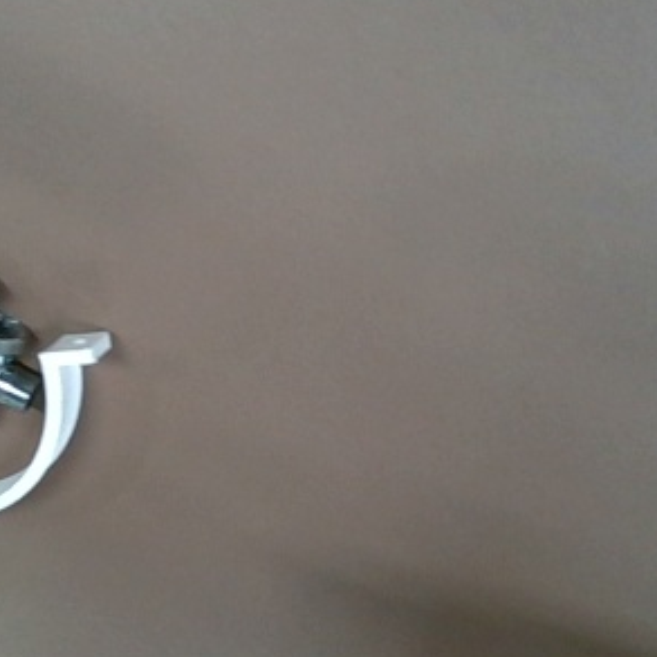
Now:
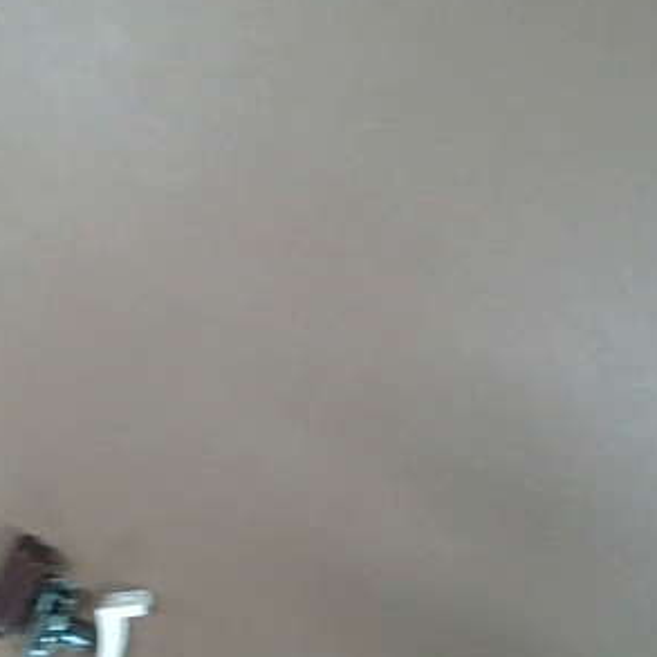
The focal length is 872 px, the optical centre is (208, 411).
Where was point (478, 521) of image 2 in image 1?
[576, 259]
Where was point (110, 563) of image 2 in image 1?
[61, 296]
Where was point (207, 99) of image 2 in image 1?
out of view
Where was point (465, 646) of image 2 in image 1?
[535, 437]
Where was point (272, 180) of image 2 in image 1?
out of view
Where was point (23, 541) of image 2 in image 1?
out of view
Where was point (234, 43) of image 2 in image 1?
out of view
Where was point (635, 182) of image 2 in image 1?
out of view
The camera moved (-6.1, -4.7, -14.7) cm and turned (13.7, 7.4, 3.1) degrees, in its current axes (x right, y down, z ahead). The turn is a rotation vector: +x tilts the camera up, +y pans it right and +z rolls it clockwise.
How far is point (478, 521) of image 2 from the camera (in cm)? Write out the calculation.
Match in image 1: (576, 259)
Lens distortion: small
With the camera's turn undone = (576, 259) rotated by (-13.7, -7.4, -3.1) degrees = (442, 456)
Disparity in y = 456 − 521 = -65 px
Pixels from centre = 456 − 411 = 45 px
Depth = (focal length × move down − pixels from centre × move ahead) / disparity = (872 × (-4.7) − 45 × (-14.7)) / (-65) = (-4098.4 − (-661.5)) / (-65) = -3436.9 / (-65) = 52.9 cm
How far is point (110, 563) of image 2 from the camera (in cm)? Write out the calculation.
Match in image 1: (61, 296)
Lens distortion: small
With the camera's turn undone = (61, 296) rotated by (-13.7, -7.4, -3.1) degrees = (-59, 517)
Disparity in x = -59 − 110 = -169 px
Pixels from centre = -59 − 208 = -267 px
Depth = (focal length × move right − pixels from centre × move ahead) / disparity = (872 × (-6.1) − (-267) × (-14.7)) / (-169) = (-5319.2 − 3924.9) / (-169) = -9244.1 / (-169) = 54.7 cm
